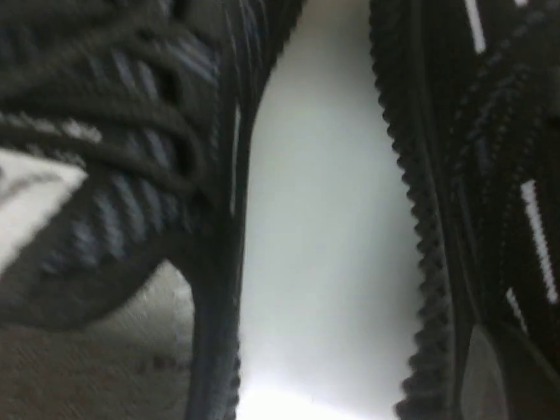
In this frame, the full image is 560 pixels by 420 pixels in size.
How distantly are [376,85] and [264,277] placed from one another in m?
0.074

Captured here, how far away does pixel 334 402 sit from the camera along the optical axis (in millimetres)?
201

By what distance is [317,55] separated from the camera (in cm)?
19.3

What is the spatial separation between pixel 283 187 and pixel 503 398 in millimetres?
117

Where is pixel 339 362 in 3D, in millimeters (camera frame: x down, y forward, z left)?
(53, 201, -21)

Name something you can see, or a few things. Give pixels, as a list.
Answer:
- black knit sneakers (542,178)

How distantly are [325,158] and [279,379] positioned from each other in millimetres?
78

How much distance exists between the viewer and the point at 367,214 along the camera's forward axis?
0.654 feet

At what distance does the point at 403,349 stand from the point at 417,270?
28mm

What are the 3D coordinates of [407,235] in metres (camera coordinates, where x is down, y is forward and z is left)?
(0.009, 0.200, -0.044)

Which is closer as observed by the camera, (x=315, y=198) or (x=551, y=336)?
(x=551, y=336)

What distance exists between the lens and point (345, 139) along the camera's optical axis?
197 mm

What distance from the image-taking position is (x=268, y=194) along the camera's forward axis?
0.640ft

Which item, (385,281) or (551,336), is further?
(385,281)

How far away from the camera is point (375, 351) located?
0.661 ft

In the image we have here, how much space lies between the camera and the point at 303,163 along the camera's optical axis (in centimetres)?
19.6

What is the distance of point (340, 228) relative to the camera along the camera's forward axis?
0.653 feet
